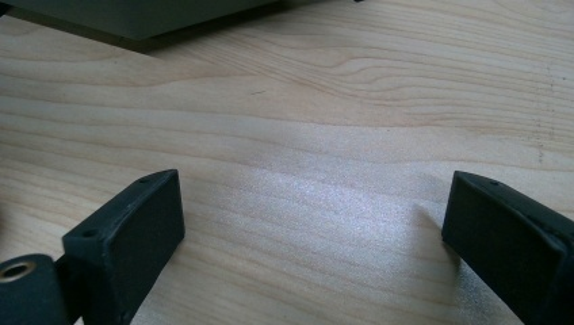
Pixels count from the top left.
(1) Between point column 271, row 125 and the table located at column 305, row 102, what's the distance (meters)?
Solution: Best guess: 0.013m.
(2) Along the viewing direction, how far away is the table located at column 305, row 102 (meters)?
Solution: The table located at column 305, row 102 sits about 0.085m away.
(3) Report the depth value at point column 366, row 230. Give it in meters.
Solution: I'd estimate 0.069m.
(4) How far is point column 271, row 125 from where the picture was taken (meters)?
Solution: I'd estimate 0.082m.
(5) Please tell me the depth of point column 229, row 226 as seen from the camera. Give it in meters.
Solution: Point column 229, row 226 sits about 0.069m away.
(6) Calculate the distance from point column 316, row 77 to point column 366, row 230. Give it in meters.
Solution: It's about 0.047m.
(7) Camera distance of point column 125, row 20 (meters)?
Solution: Its depth is about 0.077m.
